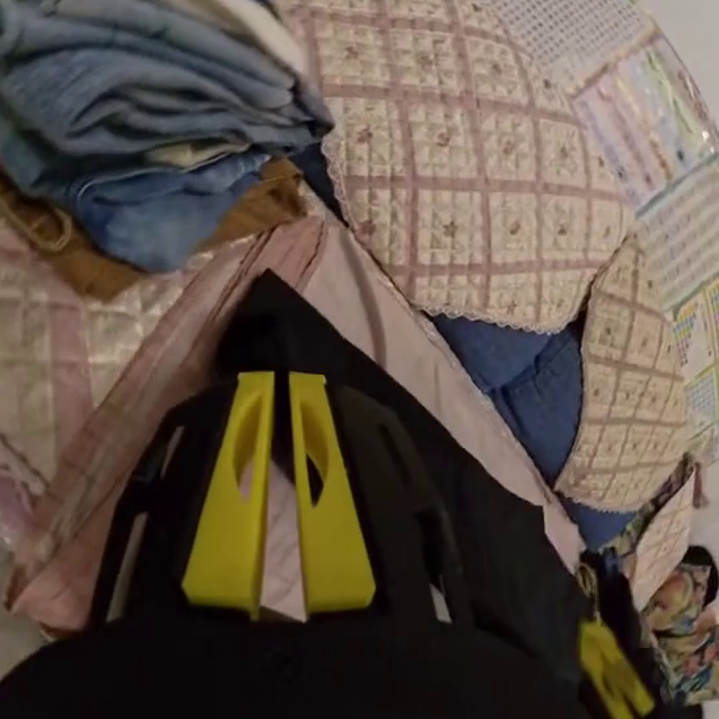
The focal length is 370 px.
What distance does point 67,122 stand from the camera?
12.5cm

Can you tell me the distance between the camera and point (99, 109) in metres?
0.14

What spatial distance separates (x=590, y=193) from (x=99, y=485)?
144.1cm

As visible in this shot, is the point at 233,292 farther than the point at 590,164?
No

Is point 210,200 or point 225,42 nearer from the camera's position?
point 225,42

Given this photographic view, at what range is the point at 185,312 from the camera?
1.180 feet

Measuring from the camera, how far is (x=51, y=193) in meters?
0.20

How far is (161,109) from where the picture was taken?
19.7cm

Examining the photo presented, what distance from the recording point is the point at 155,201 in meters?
0.29

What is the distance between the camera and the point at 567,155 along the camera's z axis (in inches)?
39.50

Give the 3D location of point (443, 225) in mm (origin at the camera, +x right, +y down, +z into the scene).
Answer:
(234, -356, 967)

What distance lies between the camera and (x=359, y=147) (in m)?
0.85

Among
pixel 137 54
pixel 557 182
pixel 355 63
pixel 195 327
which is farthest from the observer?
pixel 557 182

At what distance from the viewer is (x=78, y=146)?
0.15 metres

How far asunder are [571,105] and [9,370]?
1.54m

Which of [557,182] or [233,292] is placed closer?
[233,292]

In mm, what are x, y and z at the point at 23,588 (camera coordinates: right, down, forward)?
(-325, 233, 222)

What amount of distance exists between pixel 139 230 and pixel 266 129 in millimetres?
270

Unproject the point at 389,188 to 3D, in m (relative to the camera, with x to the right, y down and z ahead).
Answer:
(0.090, -0.436, 0.909)

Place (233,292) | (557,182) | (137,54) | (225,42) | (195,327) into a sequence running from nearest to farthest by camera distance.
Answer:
1. (137,54)
2. (225,42)
3. (195,327)
4. (233,292)
5. (557,182)

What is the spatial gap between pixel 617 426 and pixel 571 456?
0.26 metres

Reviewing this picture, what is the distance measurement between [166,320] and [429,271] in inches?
31.71

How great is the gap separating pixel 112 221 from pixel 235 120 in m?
0.16
